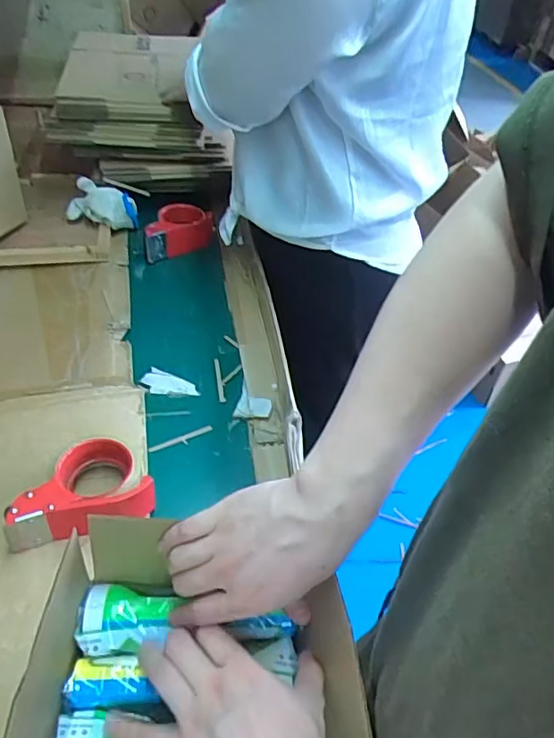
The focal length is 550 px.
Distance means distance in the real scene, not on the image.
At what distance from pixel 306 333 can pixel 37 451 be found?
43.9cm

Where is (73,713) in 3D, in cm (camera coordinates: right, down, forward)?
(-14.4, 24.4, 39.1)

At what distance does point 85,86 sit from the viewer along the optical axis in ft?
3.88

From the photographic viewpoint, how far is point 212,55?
0.67 metres

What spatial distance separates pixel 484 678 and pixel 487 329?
181 millimetres

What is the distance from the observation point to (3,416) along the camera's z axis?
2.248 feet

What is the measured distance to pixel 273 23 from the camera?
57.5 centimetres

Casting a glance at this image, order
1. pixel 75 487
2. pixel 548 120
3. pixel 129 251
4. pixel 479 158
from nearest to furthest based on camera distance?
pixel 548 120
pixel 75 487
pixel 129 251
pixel 479 158

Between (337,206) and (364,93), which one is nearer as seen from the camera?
(364,93)

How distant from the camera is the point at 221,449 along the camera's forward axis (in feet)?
2.26

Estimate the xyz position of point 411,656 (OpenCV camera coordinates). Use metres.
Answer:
(0.068, 0.146, 0.280)

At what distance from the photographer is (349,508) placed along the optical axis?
33.8 cm

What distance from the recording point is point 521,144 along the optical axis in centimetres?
26.8

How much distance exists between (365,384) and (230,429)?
40.9 centimetres

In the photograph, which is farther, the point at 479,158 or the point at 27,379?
the point at 479,158

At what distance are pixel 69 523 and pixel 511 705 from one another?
0.49 m

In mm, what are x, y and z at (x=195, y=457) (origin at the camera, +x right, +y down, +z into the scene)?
(-102, 109, 685)

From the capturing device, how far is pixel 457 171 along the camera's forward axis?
161.8 cm

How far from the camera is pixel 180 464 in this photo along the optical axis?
2.231ft

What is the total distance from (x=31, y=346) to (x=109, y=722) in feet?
1.88

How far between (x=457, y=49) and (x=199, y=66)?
12.31 inches

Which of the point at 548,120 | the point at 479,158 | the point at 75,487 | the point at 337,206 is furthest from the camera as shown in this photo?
the point at 479,158

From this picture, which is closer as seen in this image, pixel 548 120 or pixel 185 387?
pixel 548 120
